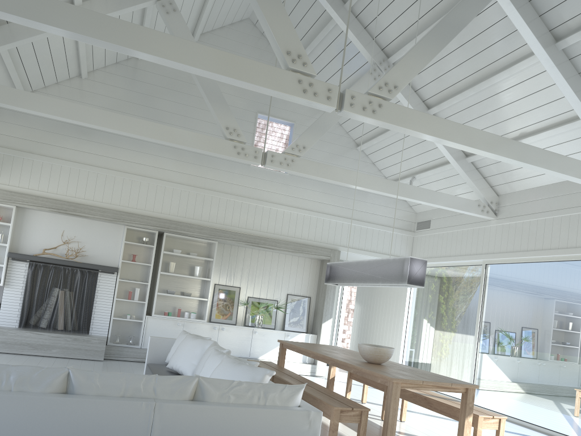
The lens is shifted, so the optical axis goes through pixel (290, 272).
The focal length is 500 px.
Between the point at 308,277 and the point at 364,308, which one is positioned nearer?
the point at 308,277

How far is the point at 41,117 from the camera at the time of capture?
7.87 m

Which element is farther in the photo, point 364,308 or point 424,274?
point 364,308

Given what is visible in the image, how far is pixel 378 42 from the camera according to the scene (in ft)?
24.3

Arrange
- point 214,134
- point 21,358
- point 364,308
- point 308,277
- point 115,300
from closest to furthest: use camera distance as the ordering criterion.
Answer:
point 21,358, point 115,300, point 214,134, point 308,277, point 364,308

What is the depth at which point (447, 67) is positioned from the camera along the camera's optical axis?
688 centimetres

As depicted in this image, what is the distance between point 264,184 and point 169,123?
6.40 feet

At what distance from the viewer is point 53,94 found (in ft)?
26.0

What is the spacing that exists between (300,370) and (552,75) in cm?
608

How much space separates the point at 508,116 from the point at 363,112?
10.5ft

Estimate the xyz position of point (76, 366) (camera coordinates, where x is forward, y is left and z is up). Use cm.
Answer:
(710, 304, -133)

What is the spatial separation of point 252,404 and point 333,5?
20.2 ft

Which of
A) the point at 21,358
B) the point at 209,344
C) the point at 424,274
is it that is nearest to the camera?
the point at 424,274

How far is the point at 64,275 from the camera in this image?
349 inches

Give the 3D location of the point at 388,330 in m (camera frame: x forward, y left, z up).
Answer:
(10.66, -2.09, -1.22)

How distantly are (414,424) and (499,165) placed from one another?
4145 mm

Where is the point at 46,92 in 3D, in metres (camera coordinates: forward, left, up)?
(7.90, 3.85, 2.85)

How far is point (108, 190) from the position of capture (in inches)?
323

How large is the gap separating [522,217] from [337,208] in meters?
3.35

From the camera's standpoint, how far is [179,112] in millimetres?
8627

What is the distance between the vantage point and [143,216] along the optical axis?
831cm

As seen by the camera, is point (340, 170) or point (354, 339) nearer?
point (340, 170)

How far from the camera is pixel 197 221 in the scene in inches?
342
